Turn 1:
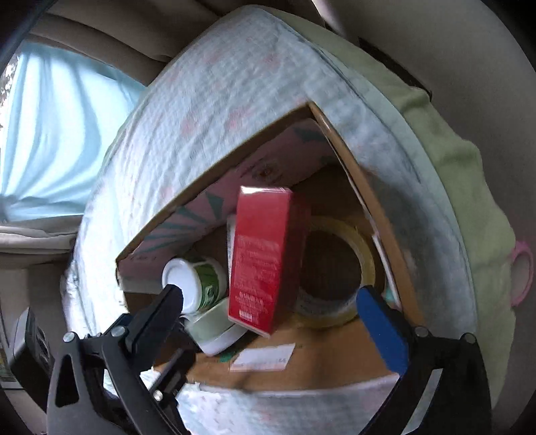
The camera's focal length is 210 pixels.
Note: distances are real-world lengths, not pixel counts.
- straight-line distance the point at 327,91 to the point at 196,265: 250 mm
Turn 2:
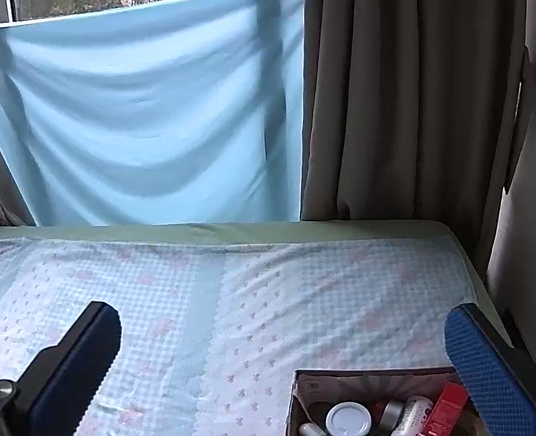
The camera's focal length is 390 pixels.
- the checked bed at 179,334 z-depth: 756 mm
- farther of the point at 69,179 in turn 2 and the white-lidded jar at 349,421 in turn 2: The point at 69,179 in turn 2
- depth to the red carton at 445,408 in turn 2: 475 mm
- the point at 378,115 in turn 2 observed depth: 899 mm
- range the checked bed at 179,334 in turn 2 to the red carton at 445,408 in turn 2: 524 mm
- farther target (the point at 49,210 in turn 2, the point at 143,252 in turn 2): The point at 49,210 in turn 2
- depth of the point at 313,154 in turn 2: 970 mm
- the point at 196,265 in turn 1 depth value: 223 mm
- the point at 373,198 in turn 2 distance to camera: 1038 mm
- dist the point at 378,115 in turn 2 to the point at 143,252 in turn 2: 692 mm
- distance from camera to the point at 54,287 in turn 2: 881 mm
